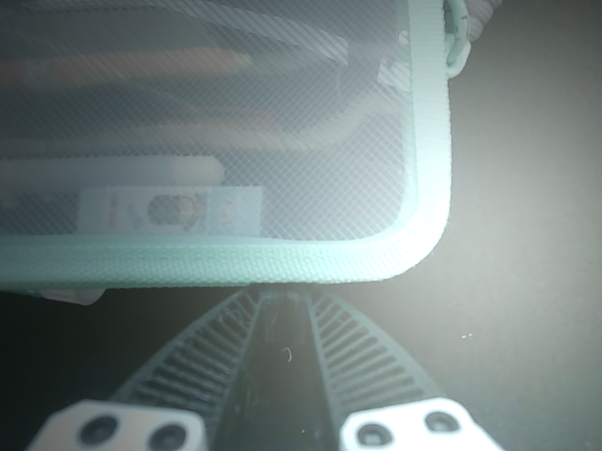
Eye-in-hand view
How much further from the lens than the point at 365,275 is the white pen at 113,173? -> Depth difference is 2.7 cm.
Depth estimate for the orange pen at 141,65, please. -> I'd estimate 14.6 cm.
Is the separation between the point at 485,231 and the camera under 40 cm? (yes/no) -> yes
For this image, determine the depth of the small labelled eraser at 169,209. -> I'd say 13.5 cm.
